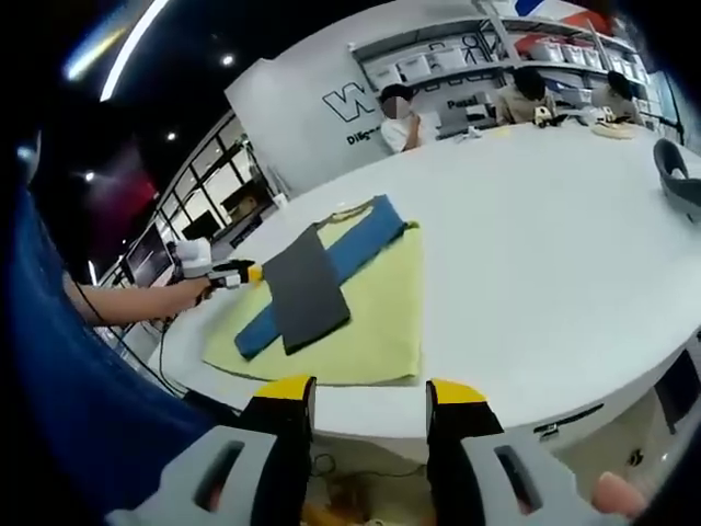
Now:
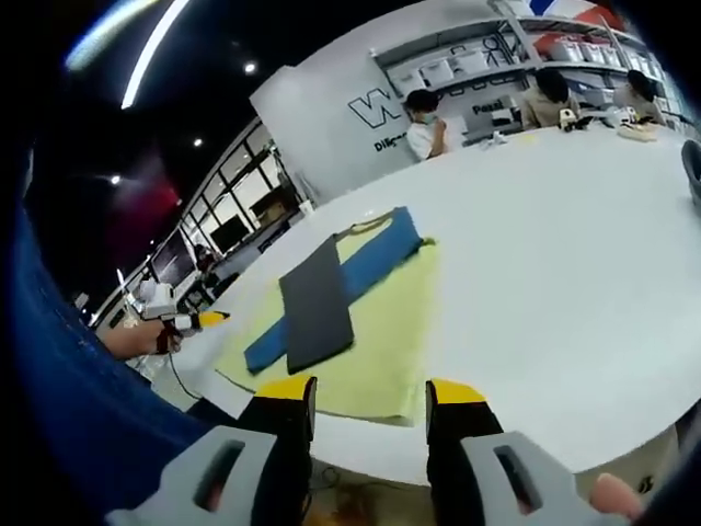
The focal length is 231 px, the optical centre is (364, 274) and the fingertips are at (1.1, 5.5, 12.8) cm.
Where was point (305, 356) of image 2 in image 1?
[301, 335]
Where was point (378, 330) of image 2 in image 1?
[371, 307]
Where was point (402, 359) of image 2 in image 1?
[397, 333]
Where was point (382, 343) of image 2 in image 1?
[377, 319]
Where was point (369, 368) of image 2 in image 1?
[367, 341]
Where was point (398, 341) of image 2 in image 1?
[391, 317]
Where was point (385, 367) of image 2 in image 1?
[382, 339]
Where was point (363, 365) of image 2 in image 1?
[360, 338]
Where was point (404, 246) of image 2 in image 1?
[389, 230]
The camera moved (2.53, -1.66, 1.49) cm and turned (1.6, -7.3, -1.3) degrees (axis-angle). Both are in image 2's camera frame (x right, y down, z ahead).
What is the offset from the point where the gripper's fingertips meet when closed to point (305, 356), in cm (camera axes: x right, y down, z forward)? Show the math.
In image 1: (301, 335)
Lens distortion: small
With the camera's turn undone = (301, 335) rotated by (-1.6, 7.3, 1.3) degrees = (330, 339)
Shift in x = 330 − 305 = 25 px
Pixels from centre = 330 − 364 = -34 px
Depth = (focal length × move right − pixels from centre × move ahead) ÷ shift = (231 × 2.53 − (-34) × 1.49) ÷ 25 = (584.43 − (-50.66)) ÷ 25 = 635.09 ÷ 25 = 25.4 cm
Right of the camera ≈ -7.0 cm
Down from the camera ≈ 9.7 cm
Offset = (right, down, depth) − fingertips = (-7.0, 9.7, 25.4) − (1.1, 5.5, 12.8) = (-8.1, 4.2, 12.6) cm
Would the fingertips close on that exact spot? no
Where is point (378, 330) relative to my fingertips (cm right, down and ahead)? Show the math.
In image 1: (371, 307)
Lens distortion: small
With the camera's turn undone = (371, 307) rotated by (-1.6, 7.3, 1.3) degrees = (400, 315)
Shift in x = 400 − 378 = 22 px
Pixels from centre = 400 − 364 = 36 px
Depth = (focal length × move right − pixels from centre × move ahead) ÷ shift = (231 × 2.53 − 36 × 1.49) ÷ 22 = (584.43 − 53.64) ÷ 22 = 530.79 ÷ 22 = 24.1 cm
Right of the camera ≈ 1.5 cm
Down from the camera ≈ 6.0 cm
Offset = (right, down, depth) − fingertips = (1.5, 6.0, 24.1) − (1.1, 5.5, 12.8) = (0.4, 0.5, 11.3) cm
Would the fingertips close on that exact spot? no
